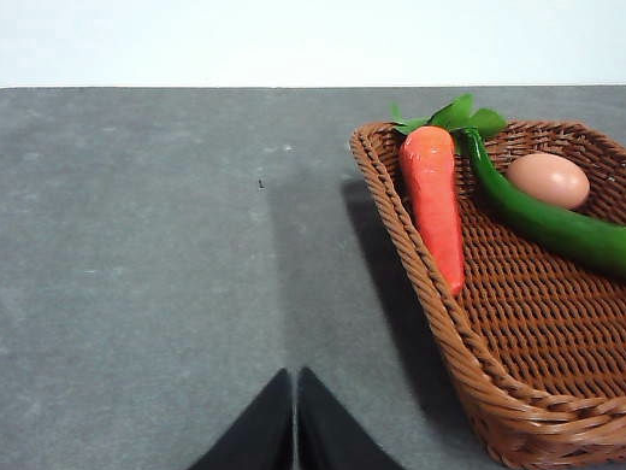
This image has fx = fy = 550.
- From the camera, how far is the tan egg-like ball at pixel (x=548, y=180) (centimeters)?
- The distance from the camera to the tan egg-like ball at pixel (x=548, y=180) is 40 cm.
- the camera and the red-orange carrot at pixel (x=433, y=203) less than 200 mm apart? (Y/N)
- N
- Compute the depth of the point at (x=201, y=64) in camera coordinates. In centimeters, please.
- The camera is separated from the point at (x=201, y=64) by 71 cm.
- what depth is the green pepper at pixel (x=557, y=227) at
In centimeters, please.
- From the lens, the green pepper at pixel (x=557, y=227) is about 36 cm away.
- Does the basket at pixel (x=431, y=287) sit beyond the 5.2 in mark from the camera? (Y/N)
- Y
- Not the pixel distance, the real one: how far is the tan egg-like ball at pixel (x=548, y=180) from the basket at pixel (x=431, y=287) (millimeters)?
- distance from the tan egg-like ball at pixel (x=548, y=180) to the basket at pixel (x=431, y=287) is roughly 197 mm
